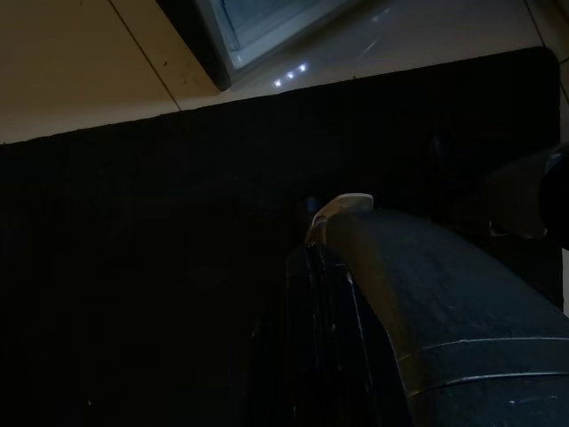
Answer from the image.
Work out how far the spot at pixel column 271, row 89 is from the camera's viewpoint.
Roughly 608 millimeters from the viewpoint.
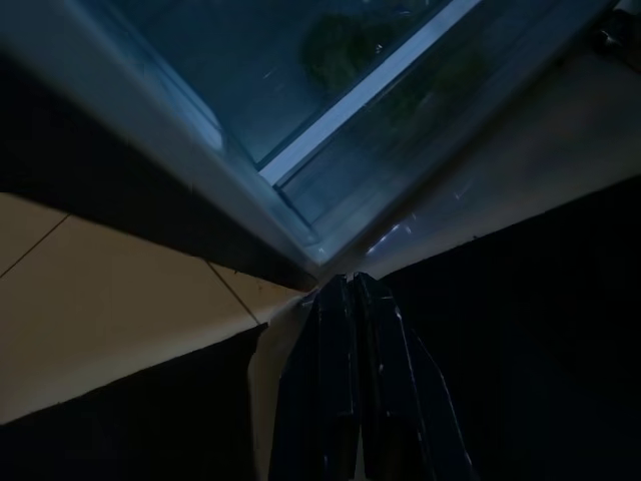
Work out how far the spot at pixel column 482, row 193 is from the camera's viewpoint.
Roughly 513 millimeters from the viewpoint.
